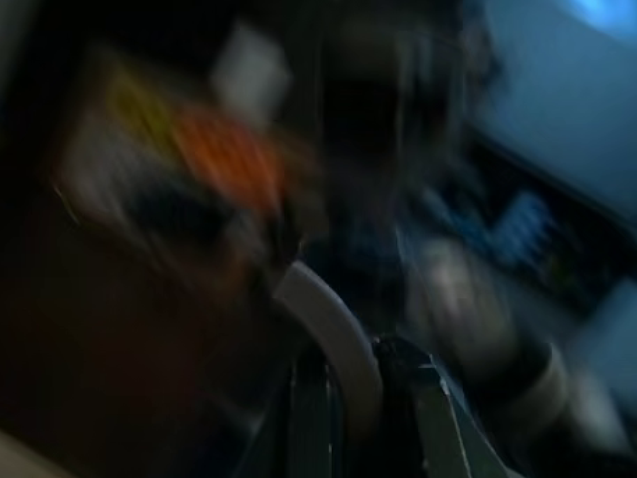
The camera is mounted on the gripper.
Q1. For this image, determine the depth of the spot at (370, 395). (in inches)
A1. roughly 3.3 in

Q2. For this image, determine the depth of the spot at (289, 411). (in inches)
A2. roughly 3.1 in

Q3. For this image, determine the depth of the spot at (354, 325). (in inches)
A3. roughly 3.5 in

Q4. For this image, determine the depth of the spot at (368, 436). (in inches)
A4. roughly 3.3 in

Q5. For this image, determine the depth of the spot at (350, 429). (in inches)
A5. roughly 3.3 in

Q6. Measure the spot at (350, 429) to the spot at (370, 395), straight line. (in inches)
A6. roughly 0.2 in

